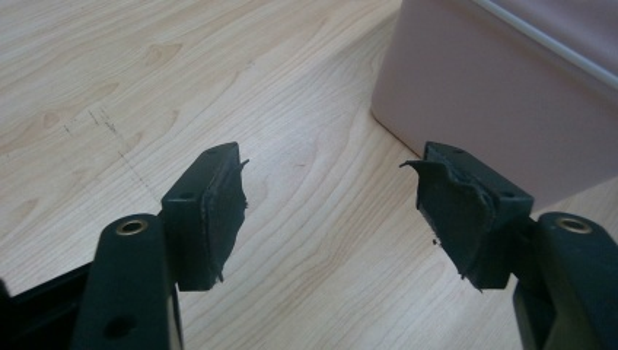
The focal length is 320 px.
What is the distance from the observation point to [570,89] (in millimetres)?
140

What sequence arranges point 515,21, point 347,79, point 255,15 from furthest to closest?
point 255,15 → point 347,79 → point 515,21

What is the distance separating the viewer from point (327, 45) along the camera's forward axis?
0.994 ft

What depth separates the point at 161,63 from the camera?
28.4 centimetres

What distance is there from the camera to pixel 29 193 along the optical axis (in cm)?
22.6

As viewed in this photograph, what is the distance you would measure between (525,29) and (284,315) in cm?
20.1

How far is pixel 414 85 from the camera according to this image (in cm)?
21.0

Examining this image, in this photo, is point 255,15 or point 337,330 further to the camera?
point 255,15

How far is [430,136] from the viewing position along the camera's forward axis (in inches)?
9.06

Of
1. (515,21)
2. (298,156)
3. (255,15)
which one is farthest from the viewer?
(255,15)

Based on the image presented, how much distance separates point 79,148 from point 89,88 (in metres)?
0.059

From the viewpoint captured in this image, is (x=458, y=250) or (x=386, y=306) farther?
(x=386, y=306)

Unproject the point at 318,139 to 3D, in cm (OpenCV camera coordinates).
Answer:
(0.9, -2.9, 25.8)

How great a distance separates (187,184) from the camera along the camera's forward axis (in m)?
0.080

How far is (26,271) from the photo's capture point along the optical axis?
0.664ft

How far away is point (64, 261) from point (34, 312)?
0.186m

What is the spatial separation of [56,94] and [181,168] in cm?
13.3

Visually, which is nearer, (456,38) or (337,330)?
(456,38)

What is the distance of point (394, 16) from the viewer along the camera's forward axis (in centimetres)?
32.7

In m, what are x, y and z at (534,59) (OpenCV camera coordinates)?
(0.104, -0.053, 0.143)

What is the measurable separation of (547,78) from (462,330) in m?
0.158

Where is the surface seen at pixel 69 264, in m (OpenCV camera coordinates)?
(-0.159, 0.060, 0.209)

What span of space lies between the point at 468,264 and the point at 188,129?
0.760ft
